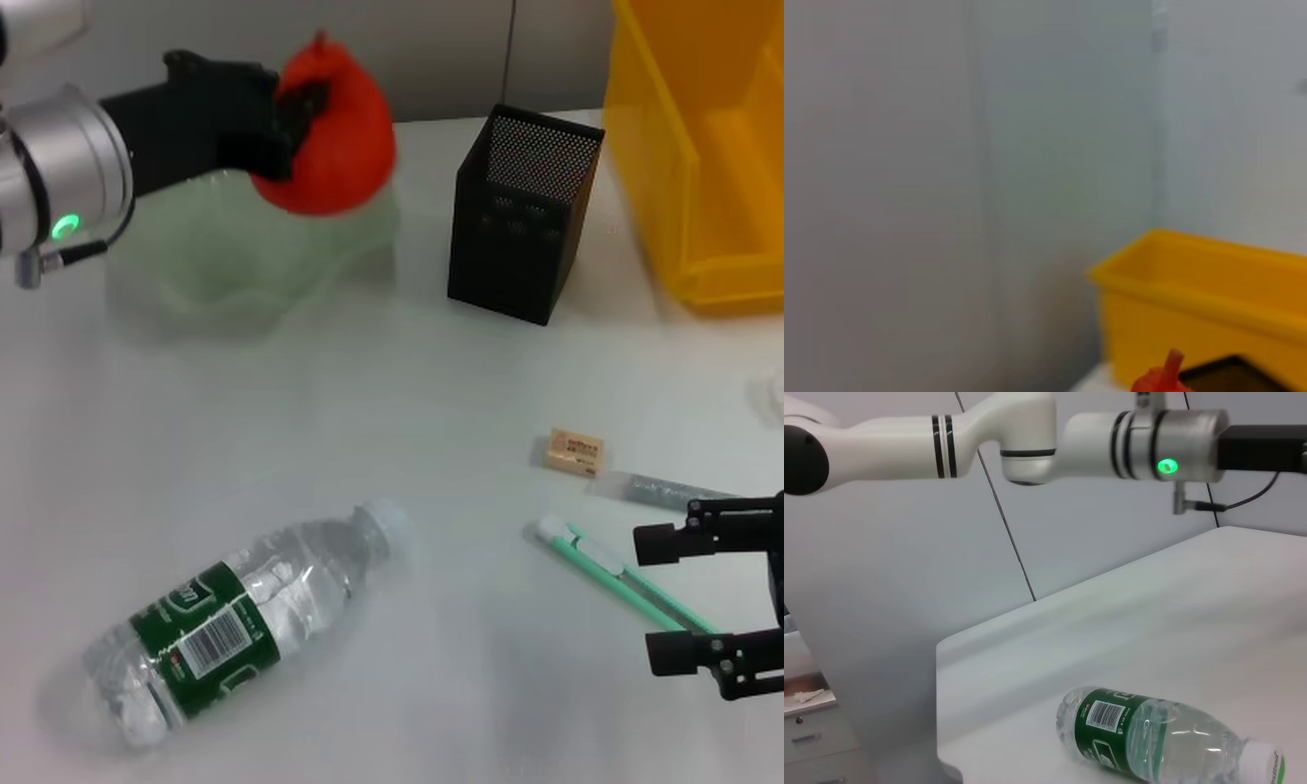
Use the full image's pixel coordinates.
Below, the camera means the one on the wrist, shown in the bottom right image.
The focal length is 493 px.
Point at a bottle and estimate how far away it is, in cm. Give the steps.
Position in the image: (1155, 746)
Endpoints: (1056, 722), (1284, 766)
Span in the image = √((1284 − 1056)² + (766 − 722)²) = 232 px
Real span ≈ 17.9 cm
Depth = focal length × real span ÷ span in the image = 493 × 17.9 ÷ 232 = 38.0 cm
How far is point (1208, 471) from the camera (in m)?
0.45
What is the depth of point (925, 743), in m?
0.94
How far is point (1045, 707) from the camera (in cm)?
54.8
